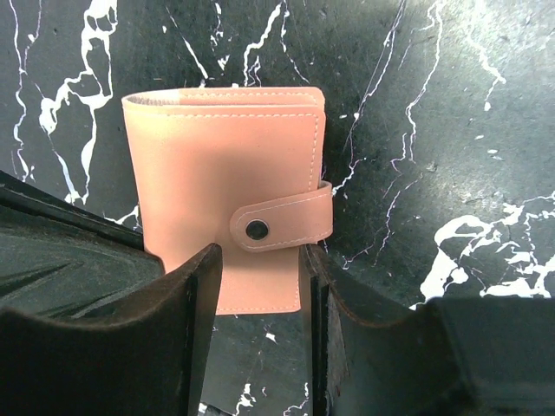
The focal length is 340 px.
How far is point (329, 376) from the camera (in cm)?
8.6
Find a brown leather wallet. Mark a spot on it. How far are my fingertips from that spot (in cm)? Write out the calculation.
Where the fingertips would meet: pixel (259, 249), depth ≈ 14.9 cm
Brown leather wallet: pixel (226, 158), depth ≈ 12.9 cm
Ahead = object depth − fingertip depth = 12.9 − 14.9 = -2.0 cm
Right of the fingertips ≈ -1.1 cm
Down from the fingertips ≈ -3.7 cm
Total distance = √(ahead² + right² + down²) = √((-2.0)² + (-1.1)² + (-3.7)²) = 4.3 cm
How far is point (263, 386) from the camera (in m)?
0.233
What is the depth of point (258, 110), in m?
0.122
